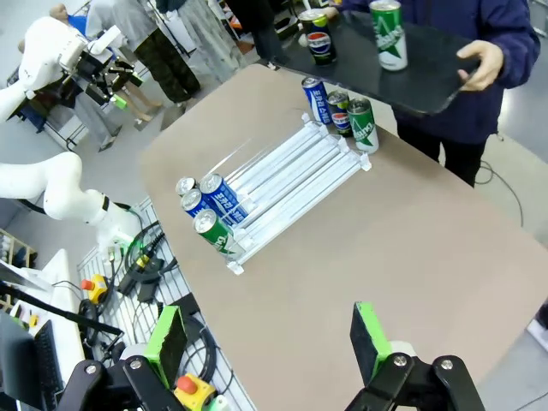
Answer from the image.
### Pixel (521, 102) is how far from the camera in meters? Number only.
1.529

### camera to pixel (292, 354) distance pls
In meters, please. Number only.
0.524

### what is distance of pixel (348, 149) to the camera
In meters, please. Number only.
0.691

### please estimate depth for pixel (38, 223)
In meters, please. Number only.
3.476

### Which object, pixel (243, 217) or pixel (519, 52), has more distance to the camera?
pixel (243, 217)

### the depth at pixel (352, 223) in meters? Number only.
0.611

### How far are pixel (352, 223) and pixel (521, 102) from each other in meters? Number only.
1.946

